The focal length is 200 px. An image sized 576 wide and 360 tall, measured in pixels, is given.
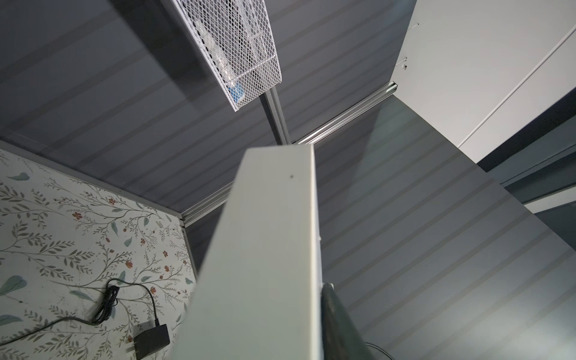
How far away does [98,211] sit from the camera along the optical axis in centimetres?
41.9

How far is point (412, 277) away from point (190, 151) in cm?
70.8

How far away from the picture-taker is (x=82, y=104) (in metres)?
0.364

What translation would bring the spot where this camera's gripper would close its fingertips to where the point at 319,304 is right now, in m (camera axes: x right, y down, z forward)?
(0.010, -0.018, -0.037)

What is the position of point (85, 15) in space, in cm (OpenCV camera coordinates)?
(-29.2, -22.2, 29.0)

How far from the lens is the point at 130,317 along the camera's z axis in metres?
0.367

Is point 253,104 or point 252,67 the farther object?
point 253,104

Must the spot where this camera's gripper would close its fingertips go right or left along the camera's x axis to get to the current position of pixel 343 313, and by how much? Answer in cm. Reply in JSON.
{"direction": "right", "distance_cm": 1.8}

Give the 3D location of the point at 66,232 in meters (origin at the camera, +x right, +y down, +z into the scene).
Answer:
(-0.379, 0.082, 0.344)

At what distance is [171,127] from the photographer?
483 millimetres

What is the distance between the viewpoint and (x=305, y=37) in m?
0.479

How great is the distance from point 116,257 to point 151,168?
0.736 ft

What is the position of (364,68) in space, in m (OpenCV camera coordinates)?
(0.251, -0.344, 0.666)

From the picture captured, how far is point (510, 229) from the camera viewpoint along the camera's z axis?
22.32 inches

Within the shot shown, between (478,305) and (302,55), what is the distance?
2.461 ft

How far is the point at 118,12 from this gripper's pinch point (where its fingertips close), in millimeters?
438

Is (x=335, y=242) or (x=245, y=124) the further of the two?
(x=335, y=242)

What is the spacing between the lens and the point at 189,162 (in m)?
0.594

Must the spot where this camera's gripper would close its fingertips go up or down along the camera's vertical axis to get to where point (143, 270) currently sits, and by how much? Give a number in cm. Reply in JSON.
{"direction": "down", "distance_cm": 13.6}

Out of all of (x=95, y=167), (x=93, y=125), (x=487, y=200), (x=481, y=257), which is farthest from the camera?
(x=487, y=200)

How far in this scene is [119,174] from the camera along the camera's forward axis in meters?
0.509

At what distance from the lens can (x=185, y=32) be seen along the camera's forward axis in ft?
1.187

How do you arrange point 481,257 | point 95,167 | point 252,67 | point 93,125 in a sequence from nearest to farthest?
point 252,67
point 93,125
point 95,167
point 481,257

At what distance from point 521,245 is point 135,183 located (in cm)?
106.6

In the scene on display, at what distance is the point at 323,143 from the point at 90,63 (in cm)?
65.4

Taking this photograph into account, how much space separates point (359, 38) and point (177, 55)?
471mm

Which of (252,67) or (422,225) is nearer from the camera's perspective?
(252,67)
